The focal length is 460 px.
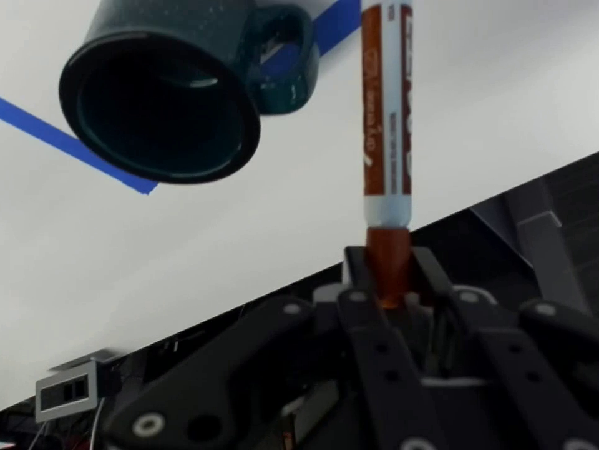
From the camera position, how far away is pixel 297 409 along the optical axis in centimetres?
12.4

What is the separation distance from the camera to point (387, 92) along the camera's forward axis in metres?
0.15

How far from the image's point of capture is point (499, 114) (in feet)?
1.20

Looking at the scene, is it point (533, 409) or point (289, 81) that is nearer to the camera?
point (533, 409)

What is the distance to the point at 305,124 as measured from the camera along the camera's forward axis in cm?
37.4

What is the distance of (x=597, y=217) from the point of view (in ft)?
4.68

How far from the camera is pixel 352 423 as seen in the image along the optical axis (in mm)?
85

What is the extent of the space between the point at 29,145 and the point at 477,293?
0.40 m

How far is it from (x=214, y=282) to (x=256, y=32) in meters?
0.39

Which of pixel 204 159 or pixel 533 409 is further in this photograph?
pixel 204 159

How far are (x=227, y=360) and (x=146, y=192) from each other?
37.6cm

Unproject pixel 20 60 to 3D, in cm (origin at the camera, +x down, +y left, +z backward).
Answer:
(-11.5, 19.6, -32.3)

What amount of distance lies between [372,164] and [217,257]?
16.53 inches

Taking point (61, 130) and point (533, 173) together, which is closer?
point (61, 130)

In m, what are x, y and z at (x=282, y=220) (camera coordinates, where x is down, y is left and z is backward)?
(-0.005, 0.018, -0.489)

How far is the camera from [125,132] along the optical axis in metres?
0.28

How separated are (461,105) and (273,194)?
0.618 feet

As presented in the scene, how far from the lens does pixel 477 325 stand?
0.367 feet

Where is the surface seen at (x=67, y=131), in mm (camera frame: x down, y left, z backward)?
(-77, 192, -380)

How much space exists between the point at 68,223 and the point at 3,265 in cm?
14.8

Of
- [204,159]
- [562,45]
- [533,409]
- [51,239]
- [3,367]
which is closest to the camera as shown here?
[533,409]

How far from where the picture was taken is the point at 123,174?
42.4 cm

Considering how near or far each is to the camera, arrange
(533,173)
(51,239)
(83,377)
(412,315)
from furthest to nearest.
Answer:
(83,377), (51,239), (533,173), (412,315)
